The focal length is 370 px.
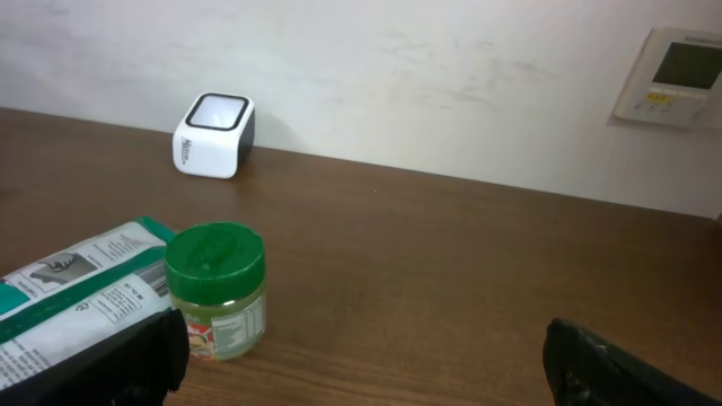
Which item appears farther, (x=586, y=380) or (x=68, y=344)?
(x=68, y=344)

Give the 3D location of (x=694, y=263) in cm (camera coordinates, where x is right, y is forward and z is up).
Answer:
(44.9, 48.4, -8.2)

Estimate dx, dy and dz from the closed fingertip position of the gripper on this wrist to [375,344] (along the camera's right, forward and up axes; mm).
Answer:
(15, 211, -84)

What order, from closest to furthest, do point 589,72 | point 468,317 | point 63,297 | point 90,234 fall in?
1. point 63,297
2. point 468,317
3. point 90,234
4. point 589,72

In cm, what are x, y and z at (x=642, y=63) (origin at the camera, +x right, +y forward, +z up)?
(39.9, 50.8, 19.4)

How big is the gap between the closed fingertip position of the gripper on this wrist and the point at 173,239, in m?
0.209

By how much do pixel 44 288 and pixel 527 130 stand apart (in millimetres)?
621

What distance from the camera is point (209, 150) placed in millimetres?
500

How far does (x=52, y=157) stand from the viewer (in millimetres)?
515

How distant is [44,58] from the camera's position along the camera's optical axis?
0.606 metres

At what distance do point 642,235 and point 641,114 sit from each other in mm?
179

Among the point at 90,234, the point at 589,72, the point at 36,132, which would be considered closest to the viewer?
the point at 90,234

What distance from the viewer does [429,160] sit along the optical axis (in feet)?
2.042

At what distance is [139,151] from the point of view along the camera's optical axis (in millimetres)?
564

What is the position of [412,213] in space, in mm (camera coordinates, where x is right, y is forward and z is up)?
(75, 504, -16)

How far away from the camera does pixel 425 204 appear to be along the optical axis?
20.97 inches

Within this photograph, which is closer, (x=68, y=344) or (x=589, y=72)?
(x=68, y=344)

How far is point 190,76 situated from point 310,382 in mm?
529

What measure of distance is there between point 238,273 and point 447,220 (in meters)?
0.331

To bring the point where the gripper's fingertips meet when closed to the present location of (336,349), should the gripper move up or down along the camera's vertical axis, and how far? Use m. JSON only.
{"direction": "down", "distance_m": 0.084}

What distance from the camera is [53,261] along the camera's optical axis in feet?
1.028

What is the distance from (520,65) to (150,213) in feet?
1.767

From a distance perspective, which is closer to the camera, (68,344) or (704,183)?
(68,344)

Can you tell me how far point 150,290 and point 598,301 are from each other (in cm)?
44.2

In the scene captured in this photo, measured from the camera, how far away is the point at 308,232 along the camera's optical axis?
0.433m

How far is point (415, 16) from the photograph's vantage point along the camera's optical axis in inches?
20.41

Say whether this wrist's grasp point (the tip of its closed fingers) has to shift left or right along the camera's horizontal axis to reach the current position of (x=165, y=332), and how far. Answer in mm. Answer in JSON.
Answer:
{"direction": "left", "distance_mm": 47}
